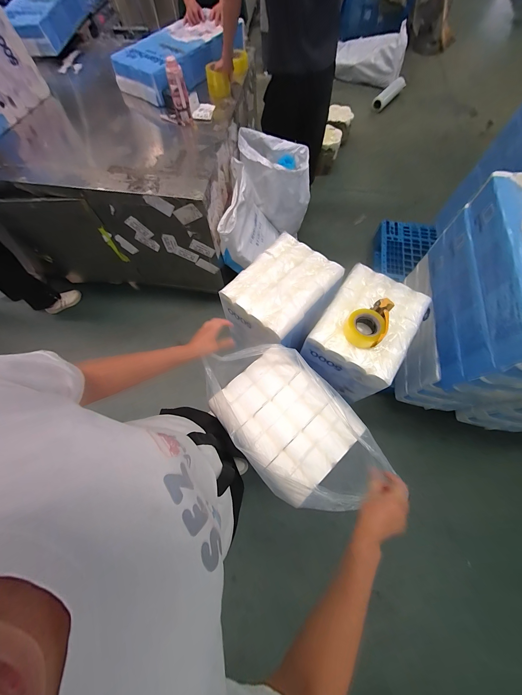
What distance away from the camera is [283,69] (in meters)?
1.25

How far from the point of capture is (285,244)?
3.163ft

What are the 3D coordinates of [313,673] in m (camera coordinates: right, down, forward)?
(0.067, 0.422, 0.316)

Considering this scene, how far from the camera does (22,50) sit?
46.60 inches

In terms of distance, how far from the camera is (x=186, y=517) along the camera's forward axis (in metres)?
0.26

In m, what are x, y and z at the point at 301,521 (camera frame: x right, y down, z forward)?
(0.186, 0.798, 1.124)

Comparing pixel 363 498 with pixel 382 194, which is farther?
pixel 382 194

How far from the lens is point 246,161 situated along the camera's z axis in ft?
4.61

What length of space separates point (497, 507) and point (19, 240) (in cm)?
311.9

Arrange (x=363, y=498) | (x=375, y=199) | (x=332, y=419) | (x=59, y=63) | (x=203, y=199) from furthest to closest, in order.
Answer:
(x=375, y=199)
(x=59, y=63)
(x=203, y=199)
(x=332, y=419)
(x=363, y=498)

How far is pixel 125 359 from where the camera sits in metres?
0.48

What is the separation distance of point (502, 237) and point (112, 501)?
3.888ft

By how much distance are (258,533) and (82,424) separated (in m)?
1.22

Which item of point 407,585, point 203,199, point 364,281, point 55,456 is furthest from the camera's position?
point 407,585

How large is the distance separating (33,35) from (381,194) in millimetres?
2496

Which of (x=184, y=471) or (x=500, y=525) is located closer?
(x=184, y=471)

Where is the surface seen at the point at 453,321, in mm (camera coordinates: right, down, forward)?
(754, -102, 958)

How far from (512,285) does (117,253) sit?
178.5 centimetres

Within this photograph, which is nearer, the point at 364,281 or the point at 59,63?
the point at 364,281

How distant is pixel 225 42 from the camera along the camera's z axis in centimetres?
115.7

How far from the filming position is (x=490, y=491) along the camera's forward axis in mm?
1454

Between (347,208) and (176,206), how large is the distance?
5.119 ft

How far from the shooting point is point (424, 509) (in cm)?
160.1
